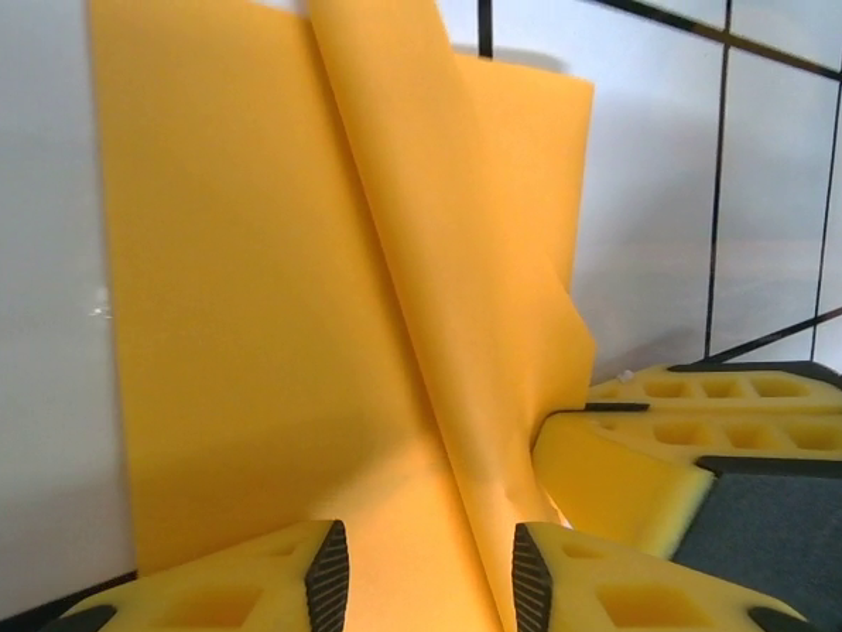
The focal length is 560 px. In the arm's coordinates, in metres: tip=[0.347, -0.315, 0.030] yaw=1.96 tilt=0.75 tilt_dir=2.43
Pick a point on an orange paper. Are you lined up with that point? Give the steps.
Orange paper: at (256, 311)
Spot straight below the gripper: (369, 509)
Offset right in the image ≈ -0.021 m
Offset up in the image ≈ 0.039 m
Image right, in the arm's axes = (cos(yaw), sin(yaw)) = (cos(1.96), sin(1.96)) = (-0.379, 0.925)
Image up, in the arm's axes = (-sin(yaw), cos(yaw)) = (-0.925, -0.379)
Move = offset right × image right + offset up × image up = -0.021 × (-0.379, 0.925) + 0.039 × (-0.925, -0.379) = (-0.028, -0.034) m
New position = tip + move = (0.347, -0.315) + (-0.028, -0.034) = (0.319, -0.349) m
Length of the move = √((-0.028)² + (-0.034)²) = 0.044 m
Lined up (within 0.02 m)? 0.044 ≥ 0.02, so no
